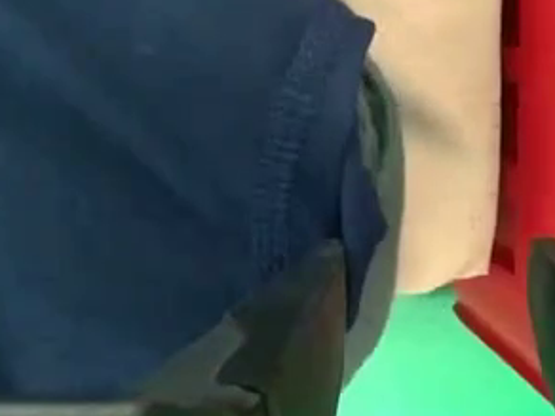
Which one's nearer, the point at (358, 268) or the point at (497, 63)? Reply in plain English.
Of the two, the point at (358, 268) and the point at (497, 63), the one nearest the camera is the point at (358, 268).
Determine whether the point at (305, 375) is located at a distance greater than 10 centimetres from the camera. Reply YES or NO.
NO
Tell me whether the point at (109, 380) is closer to the camera than the point at (415, 321). Reply YES or NO.
YES
